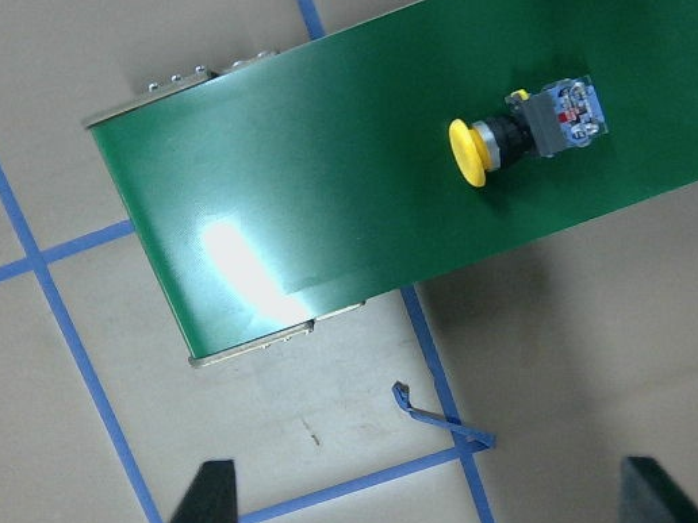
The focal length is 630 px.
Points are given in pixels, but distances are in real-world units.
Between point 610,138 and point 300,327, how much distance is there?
8.28 inches

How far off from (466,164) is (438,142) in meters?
0.03

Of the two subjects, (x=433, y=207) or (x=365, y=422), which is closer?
(x=433, y=207)

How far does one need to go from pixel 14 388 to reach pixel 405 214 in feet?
1.06

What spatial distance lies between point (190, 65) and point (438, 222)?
0.659 feet

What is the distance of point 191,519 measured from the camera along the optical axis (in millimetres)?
121

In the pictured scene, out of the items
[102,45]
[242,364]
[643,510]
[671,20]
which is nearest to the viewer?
[643,510]

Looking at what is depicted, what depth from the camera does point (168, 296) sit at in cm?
38.1

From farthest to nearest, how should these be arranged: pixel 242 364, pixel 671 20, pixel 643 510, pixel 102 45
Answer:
pixel 242 364 > pixel 102 45 > pixel 671 20 > pixel 643 510

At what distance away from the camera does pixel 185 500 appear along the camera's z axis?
12.8 cm

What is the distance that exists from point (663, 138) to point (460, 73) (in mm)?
121

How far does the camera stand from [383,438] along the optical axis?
47.1 centimetres

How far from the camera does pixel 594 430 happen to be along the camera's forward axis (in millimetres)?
461

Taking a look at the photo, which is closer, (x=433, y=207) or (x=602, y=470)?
(x=433, y=207)

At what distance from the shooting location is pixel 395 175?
35.5 cm

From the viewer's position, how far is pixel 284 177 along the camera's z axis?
14.14 inches

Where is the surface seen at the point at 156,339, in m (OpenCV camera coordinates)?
(-0.139, 0.056, 0.463)

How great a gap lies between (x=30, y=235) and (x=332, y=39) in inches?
10.28

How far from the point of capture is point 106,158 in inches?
14.38

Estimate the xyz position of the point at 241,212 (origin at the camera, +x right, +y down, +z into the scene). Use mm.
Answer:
(-62, -28, 365)

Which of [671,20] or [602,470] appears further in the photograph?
[602,470]

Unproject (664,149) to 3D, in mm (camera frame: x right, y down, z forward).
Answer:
(180, -64, 344)

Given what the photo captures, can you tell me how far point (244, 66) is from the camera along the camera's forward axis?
0.35 meters
